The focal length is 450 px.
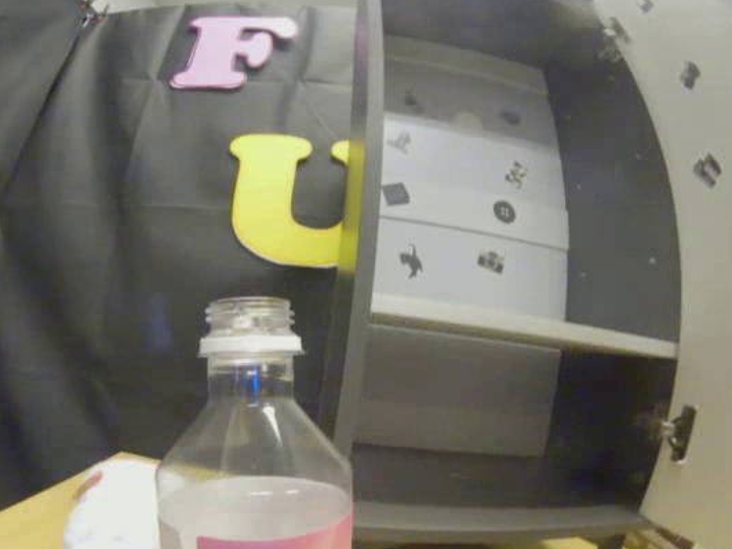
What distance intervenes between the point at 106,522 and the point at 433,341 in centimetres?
51.2

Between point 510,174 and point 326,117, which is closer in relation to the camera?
point 510,174

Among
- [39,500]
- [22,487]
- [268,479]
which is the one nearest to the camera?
[268,479]

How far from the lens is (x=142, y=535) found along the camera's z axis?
12.77 inches

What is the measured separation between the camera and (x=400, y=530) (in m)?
0.321

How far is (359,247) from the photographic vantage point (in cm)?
36.9

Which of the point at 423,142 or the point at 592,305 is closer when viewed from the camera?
the point at 592,305

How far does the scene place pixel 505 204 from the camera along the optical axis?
75.1cm

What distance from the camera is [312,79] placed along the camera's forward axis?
103.0cm

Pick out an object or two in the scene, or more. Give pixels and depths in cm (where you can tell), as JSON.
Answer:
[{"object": "dark cabinet", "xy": [483, 265], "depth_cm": 71.8}, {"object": "clear bottle", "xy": [254, 541]}, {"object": "white round coaster", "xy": [115, 523], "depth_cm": 31.8}, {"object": "white shelf", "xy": [524, 327], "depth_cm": 39.2}]

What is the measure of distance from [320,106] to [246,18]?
467mm

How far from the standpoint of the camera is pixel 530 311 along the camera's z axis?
0.712 metres

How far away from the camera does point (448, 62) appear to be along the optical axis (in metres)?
0.829

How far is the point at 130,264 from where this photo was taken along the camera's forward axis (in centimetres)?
81.3

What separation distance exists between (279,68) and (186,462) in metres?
1.163

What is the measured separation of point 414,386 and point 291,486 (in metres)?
0.559

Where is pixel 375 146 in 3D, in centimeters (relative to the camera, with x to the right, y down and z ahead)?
(1.3, -12.9, 38.1)

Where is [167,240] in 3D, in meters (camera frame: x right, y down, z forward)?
(-0.398, -0.090, 0.835)
